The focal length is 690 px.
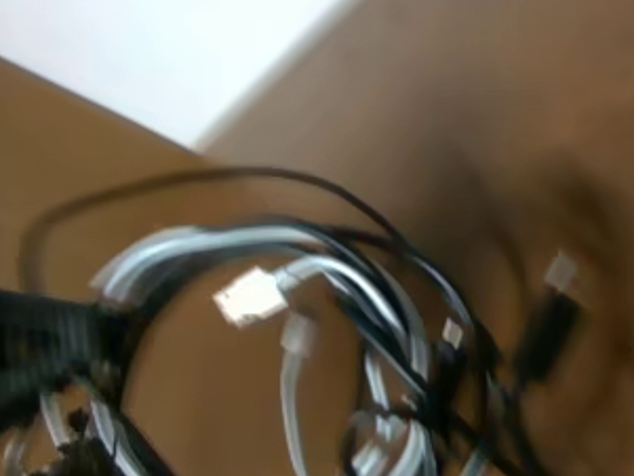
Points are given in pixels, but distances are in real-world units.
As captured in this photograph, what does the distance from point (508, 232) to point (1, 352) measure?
0.729 feet

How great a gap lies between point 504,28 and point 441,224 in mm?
137

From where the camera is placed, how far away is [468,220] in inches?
14.53

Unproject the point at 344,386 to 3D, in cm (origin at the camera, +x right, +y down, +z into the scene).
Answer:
(1.8, 8.8, 41.1)

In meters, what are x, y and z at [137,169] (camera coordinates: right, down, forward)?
(-0.266, -0.105, 1.088)

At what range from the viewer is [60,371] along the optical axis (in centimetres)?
25.0

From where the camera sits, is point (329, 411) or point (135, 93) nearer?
point (329, 411)

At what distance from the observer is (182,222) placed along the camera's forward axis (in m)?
0.982

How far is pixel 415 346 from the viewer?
21.9 cm

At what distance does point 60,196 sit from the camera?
40.85 inches

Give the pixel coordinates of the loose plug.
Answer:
(561,287)

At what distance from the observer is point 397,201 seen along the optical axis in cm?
45.2

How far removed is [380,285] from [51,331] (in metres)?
0.116

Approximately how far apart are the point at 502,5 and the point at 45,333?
13.31 inches

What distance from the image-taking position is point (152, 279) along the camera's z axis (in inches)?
10.09

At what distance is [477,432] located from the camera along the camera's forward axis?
0.216 meters

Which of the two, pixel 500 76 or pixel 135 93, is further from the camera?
pixel 135 93

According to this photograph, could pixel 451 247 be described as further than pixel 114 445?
Yes
